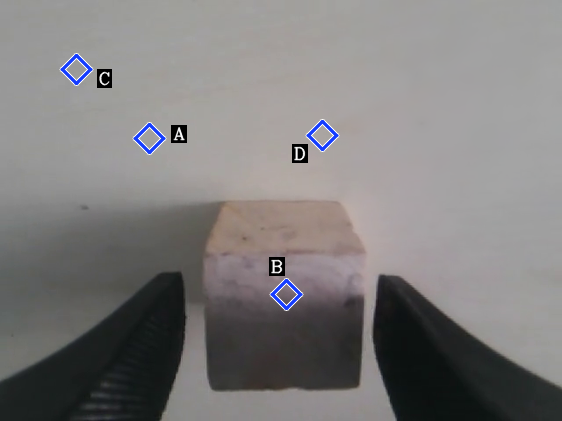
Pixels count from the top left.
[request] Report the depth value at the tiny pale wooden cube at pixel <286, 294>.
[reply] 10.4cm
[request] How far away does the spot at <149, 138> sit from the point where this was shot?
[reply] 13.6cm
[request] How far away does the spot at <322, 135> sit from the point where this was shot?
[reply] 13.5cm
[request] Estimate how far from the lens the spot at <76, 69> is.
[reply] 13.0cm
